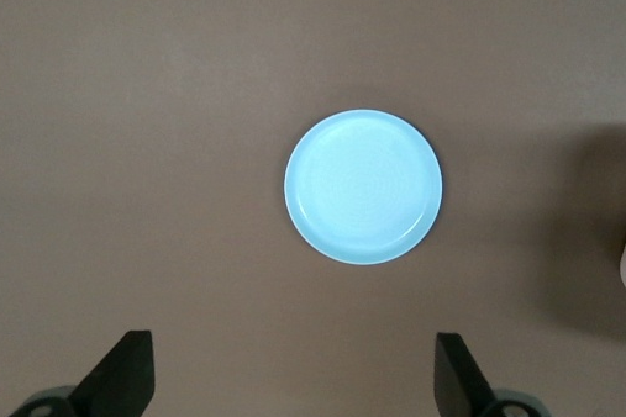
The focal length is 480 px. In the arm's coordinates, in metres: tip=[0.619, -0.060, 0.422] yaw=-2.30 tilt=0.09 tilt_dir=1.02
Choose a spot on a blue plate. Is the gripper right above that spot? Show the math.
Blue plate: pixel (362, 180)
Spot straight below the gripper: (348, 193)
Offset right in the picture ≈ 0.017 m
Offset up in the picture ≈ 0.015 m
Picture right, in the arm's axes = (cos(yaw), sin(yaw)) = (cos(-2.30), sin(-2.30)) = (-0.666, -0.746)
Picture up, in the arm's axes = (-sin(yaw), cos(yaw)) = (0.746, -0.666)
Move = offset right × picture right + offset up × picture up = 0.017 × (-0.666, -0.746) + 0.015 × (0.746, -0.666) = (0.000, -0.023) m
Target = tip + move = (0.619, -0.060) + (0.000, -0.023) = (0.619, -0.083) m
Distance to move = √(0.000² + (-0.023)²) = 0.023 m
Lined up (within 0.02 m)? 0.023 ≥ 0.02, so no
